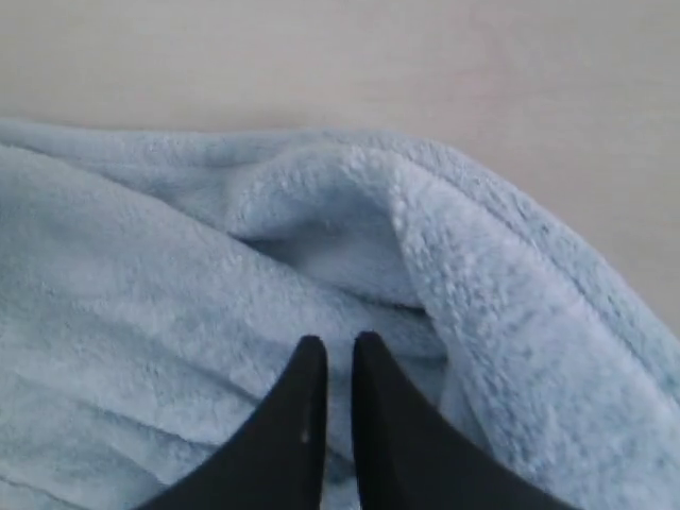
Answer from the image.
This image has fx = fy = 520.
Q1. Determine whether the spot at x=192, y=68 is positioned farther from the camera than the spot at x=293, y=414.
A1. yep

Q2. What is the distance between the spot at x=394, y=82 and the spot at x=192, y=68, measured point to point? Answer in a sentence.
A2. distance from the spot at x=394, y=82 to the spot at x=192, y=68 is roughly 11.8 cm

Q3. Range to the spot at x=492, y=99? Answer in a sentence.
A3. The distance between the lens and the spot at x=492, y=99 is 19.9 cm.

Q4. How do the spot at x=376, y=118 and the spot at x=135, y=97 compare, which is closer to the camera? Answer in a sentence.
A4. Out of the spot at x=376, y=118 and the spot at x=135, y=97, closest to the camera is the spot at x=376, y=118.

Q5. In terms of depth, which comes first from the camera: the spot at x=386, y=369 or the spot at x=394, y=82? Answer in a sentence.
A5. Of the two, the spot at x=386, y=369 and the spot at x=394, y=82, the one nearest the camera is the spot at x=386, y=369.

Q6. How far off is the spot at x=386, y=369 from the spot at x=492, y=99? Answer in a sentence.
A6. The spot at x=386, y=369 lies at a distance from the spot at x=492, y=99 of about 13.5 cm.

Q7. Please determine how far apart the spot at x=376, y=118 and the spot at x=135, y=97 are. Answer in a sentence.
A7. The Euclidean distance from the spot at x=376, y=118 to the spot at x=135, y=97 measures 15.1 cm.

